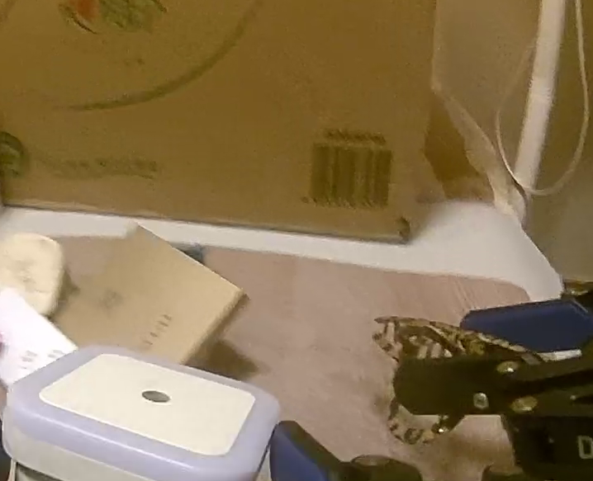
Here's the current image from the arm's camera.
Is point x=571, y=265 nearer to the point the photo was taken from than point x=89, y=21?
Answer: no
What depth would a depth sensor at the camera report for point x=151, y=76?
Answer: 389 mm
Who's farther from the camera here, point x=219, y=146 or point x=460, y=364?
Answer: point x=219, y=146
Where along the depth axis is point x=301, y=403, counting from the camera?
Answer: 298 mm
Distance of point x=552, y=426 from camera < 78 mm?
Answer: no
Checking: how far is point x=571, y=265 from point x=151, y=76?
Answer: 1063 mm
